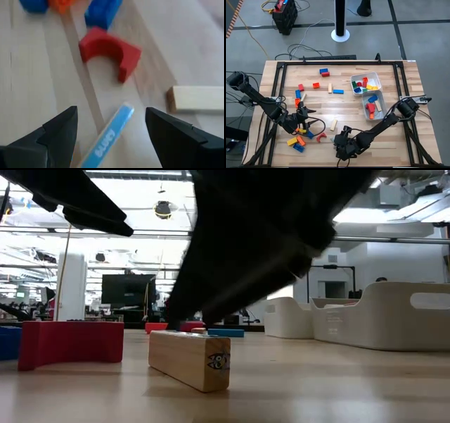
Which is the more faraway one, the slim light-blue bar at (107, 136) or the red arch-shaped block at (112, 50)? Use a full sentence.

Between the slim light-blue bar at (107, 136) and the red arch-shaped block at (112, 50), the more distant from the lens is the red arch-shaped block.

Along the viewing direction, how far away is the tan wooden bar at (208, 99)? Use a full sentence.

The distance from the camera to the tan wooden bar at (208, 99) is 0.148 meters.

What distance separates the point at (12, 53) from the camera? Use a full sentence.

The depth of the point at (12, 53) is 0.180 meters.

From this vantage point, how far off is the point at (48, 130)? Use a full sentence.

The distance between the lens and the point at (48, 130) is 0.067 meters.

Depth reading at the point at (102, 8)? Use a full sentence.

Along the camera's viewing axis, the point at (102, 8) is 0.185 meters out.

How far back from the lens is the point at (156, 60)? Use a full sentence.

The point at (156, 60) sits 0.182 meters from the camera.

Say which is nearer to the lens: the point at (39, 17) or the point at (112, 77). Use a full sentence.

The point at (39, 17) and the point at (112, 77) differ in depth, and the closer of them is the point at (112, 77).

